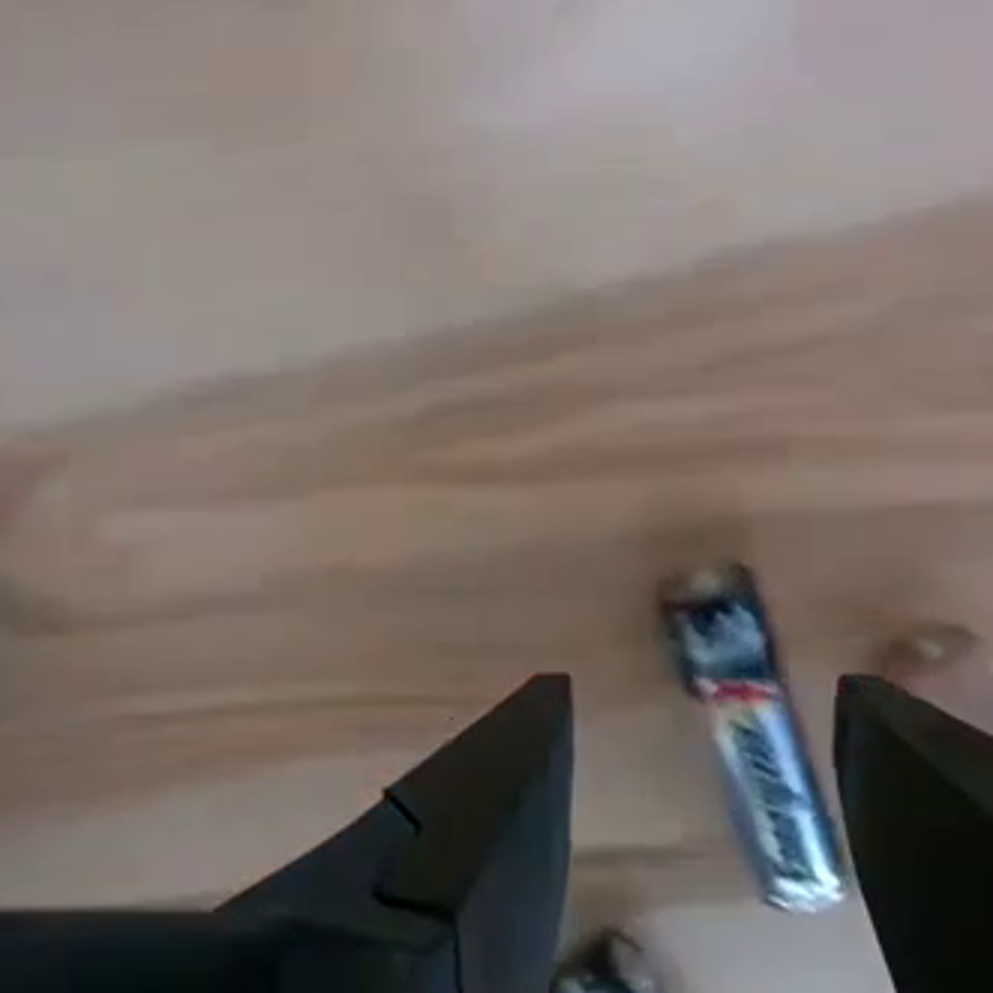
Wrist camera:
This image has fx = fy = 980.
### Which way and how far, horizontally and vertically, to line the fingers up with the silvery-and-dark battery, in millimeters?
10 to the right, 15 down

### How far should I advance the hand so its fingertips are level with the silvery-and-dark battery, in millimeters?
18

